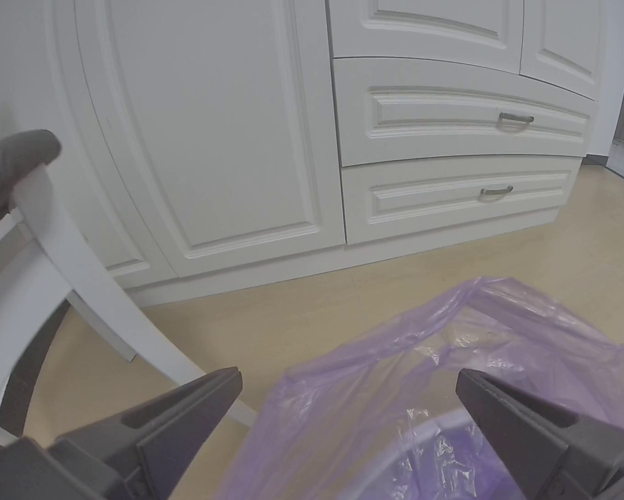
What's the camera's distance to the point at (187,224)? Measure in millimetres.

450 millimetres

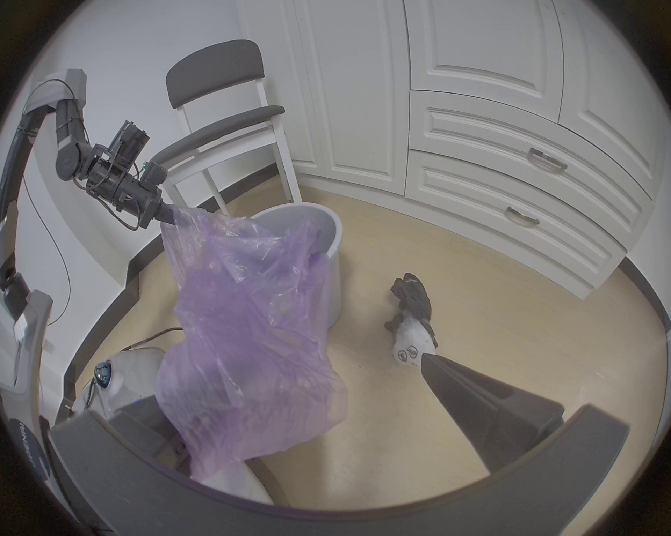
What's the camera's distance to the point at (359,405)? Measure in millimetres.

302 millimetres

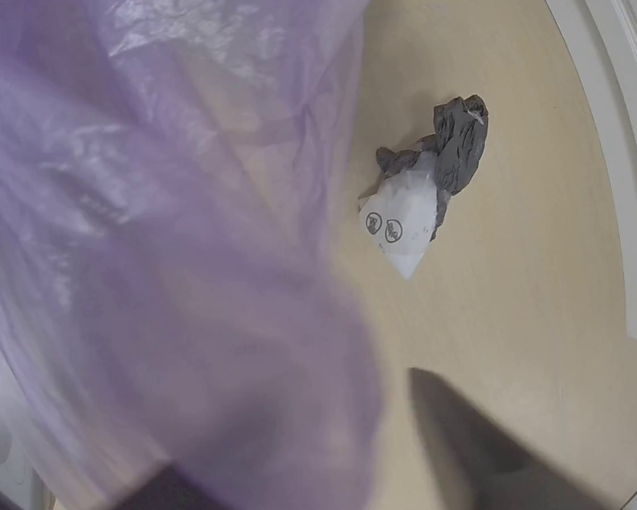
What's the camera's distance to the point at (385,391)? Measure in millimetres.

399 millimetres

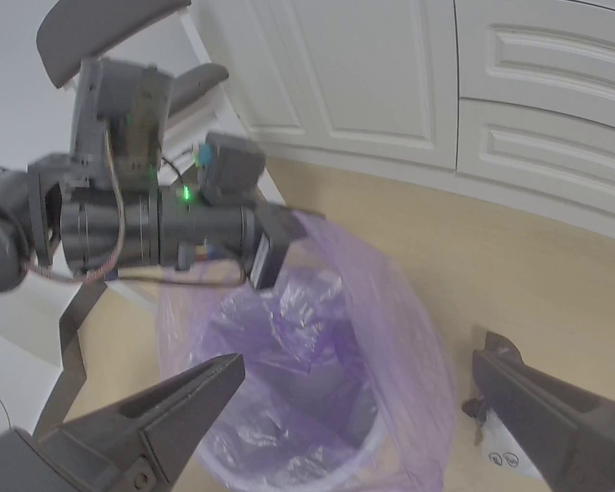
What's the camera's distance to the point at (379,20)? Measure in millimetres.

330 millimetres

